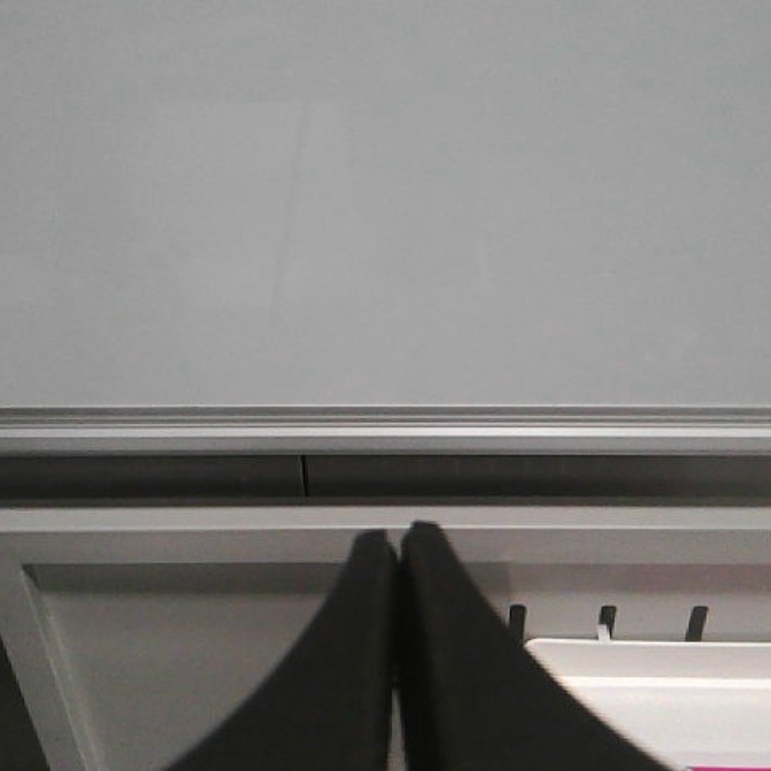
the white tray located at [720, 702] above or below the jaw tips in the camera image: below
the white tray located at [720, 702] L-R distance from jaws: 141 millimeters to the right
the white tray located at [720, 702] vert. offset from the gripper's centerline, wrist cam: 188 millimeters down
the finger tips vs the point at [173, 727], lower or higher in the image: higher
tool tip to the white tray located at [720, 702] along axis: 176 millimeters
